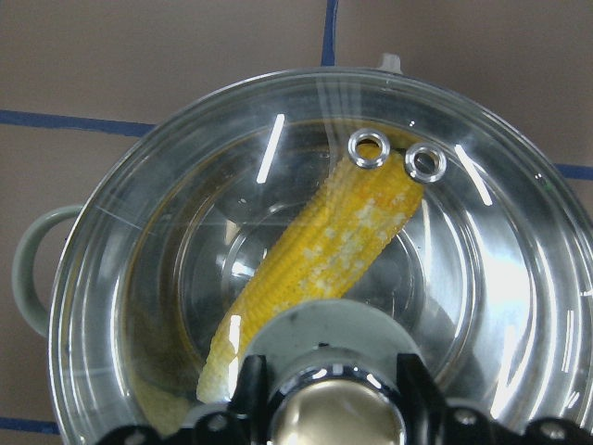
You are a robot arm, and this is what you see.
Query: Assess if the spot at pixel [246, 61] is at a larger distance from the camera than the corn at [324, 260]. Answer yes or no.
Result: Yes.
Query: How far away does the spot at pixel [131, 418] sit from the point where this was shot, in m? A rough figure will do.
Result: About 0.21 meters.
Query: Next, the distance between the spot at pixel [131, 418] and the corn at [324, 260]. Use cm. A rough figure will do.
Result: About 12 centimeters.
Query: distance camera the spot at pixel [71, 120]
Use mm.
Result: About 316 millimeters.
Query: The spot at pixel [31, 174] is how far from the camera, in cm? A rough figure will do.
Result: About 32 centimeters.
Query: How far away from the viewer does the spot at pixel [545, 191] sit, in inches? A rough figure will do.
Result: About 8 inches.
